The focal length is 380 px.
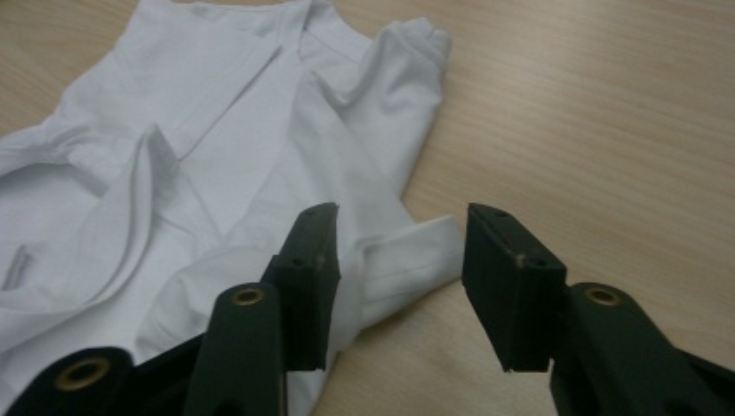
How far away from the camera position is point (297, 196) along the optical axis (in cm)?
17.3

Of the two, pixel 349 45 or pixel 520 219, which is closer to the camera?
pixel 520 219

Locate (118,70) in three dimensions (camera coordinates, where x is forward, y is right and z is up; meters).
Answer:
(0.236, -0.156, 0.087)

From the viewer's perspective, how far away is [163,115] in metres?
0.214

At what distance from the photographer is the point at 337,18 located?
0.811ft

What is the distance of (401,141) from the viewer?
19.1 centimetres

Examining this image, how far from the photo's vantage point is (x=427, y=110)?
19.7cm

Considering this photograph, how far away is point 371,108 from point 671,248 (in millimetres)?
152

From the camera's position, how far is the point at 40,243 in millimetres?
174

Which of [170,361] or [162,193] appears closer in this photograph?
[170,361]

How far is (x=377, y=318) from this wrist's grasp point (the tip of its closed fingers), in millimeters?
50

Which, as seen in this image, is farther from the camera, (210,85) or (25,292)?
(210,85)

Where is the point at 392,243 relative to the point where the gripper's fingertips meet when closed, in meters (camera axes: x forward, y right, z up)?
(0.040, 0.002, -0.008)

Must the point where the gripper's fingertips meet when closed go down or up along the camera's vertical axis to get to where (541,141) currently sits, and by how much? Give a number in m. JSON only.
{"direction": "up", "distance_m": 0.040}

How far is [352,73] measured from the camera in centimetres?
22.0

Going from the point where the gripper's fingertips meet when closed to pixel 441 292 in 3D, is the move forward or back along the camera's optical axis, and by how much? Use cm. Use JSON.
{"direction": "forward", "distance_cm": 4.2}

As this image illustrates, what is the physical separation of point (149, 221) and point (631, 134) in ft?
0.793

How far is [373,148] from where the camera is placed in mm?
190

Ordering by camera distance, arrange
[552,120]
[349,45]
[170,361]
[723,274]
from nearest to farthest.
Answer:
[170,361]
[723,274]
[552,120]
[349,45]

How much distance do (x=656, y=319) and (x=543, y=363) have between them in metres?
0.104

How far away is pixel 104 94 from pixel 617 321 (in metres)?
0.272

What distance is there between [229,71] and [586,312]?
22.7cm

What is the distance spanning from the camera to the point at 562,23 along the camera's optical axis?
240 millimetres

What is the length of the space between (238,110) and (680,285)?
0.225 metres

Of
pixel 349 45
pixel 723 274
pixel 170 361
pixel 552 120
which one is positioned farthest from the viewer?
pixel 349 45

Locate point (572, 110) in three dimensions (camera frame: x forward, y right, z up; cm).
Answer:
(19.9, 11.0, 5.2)

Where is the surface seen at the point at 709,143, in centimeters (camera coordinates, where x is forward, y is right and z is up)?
(18.5, 17.0, 3.2)
